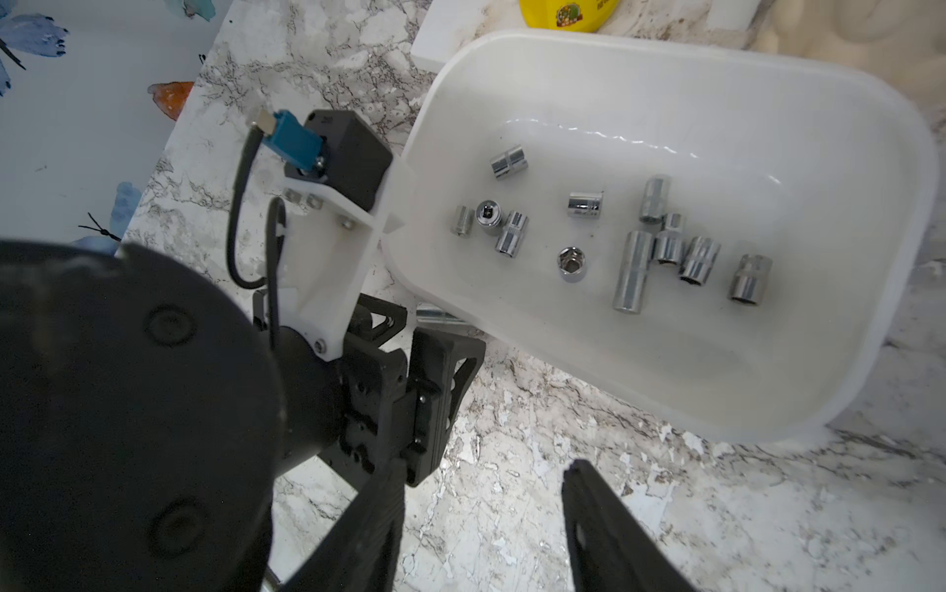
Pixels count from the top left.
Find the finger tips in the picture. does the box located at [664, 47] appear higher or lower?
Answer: higher
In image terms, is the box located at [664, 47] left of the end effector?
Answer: no
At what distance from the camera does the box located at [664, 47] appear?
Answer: 16.9 cm
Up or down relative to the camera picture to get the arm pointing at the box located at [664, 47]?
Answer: up
